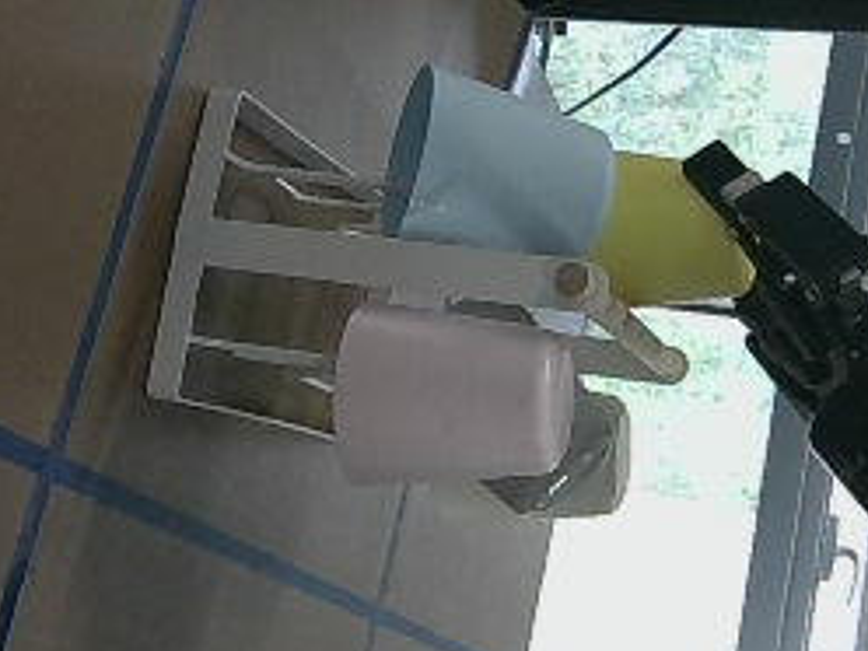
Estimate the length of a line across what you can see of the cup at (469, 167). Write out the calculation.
Actual span ~ 9.4 cm
Endpoints: (392, 146), (611, 206)
Span in pixels = sqrt((611 - 392)**2 + (206 - 146)**2) = 227 px
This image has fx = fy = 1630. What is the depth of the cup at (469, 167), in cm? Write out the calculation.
Distance = focal length * actual span / span in pixels = 1630 * 9.4 / 227 = 67.5 cm
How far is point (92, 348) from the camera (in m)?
0.613
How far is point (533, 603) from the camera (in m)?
1.316
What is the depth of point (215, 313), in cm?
69.9
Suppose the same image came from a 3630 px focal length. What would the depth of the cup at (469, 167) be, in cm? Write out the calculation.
Distance = focal length * actual span / span in pixels = 3630 * 9.4 / 227 = 150.3 cm
